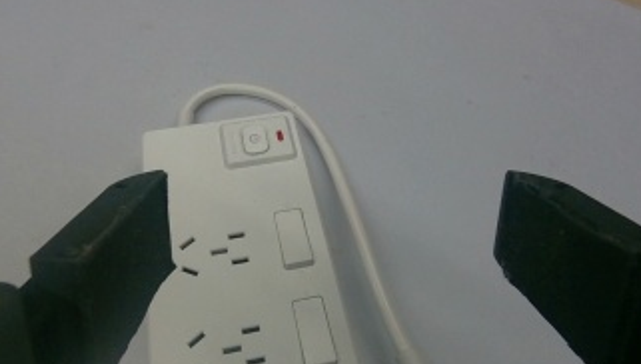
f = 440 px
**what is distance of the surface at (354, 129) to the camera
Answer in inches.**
10.8

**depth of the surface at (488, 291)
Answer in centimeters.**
23.1

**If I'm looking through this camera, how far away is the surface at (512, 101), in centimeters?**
29.5

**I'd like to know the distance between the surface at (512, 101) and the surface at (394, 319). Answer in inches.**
7.0

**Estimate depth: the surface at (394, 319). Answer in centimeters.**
20.0

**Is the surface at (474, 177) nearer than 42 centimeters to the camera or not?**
yes

